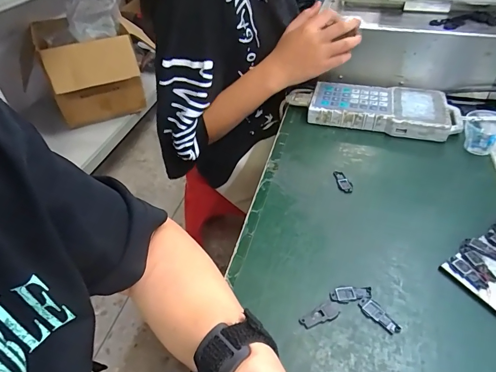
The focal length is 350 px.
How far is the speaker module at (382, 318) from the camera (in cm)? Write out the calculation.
Edges: (361, 299), (395, 332)
Physical span ≈ 4.4 cm
Span in pixels = √((395 - 361)² + (332 - 299)²) = 47 px
Distance = focal length · physical span / span in pixels = 350 · 4.4 / 47 = 32.8 cm
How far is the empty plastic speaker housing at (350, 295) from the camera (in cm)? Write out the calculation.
Edges: (329, 294), (371, 294)
Physical span ≈ 4.1 cm
Span in pixels = 371 - 329 = 42 px
Distance = focal length · physical span / span in pixels = 350 · 4.1 / 42 = 34.2 cm
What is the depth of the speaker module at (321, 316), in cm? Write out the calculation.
Edges: (301, 324), (337, 304)
Physical span ≈ 3.9 cm
Span in pixels = √((337 - 301)² + (324 - 304)²) = 41 px
Distance = focal length · physical span / span in pixels = 350 · 3.9 / 41 = 33.3 cm
